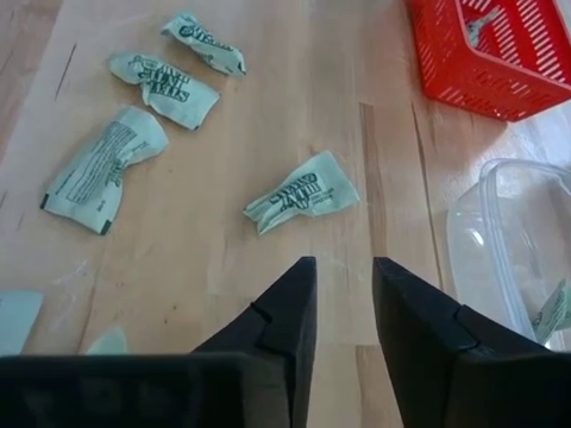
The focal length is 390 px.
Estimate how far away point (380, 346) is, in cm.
19.4
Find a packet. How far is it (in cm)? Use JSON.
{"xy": [82, 197], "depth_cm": 16.3}
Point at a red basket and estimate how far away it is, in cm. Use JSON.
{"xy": [504, 79], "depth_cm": 25.9}
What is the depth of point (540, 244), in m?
0.27
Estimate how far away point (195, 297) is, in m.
0.17
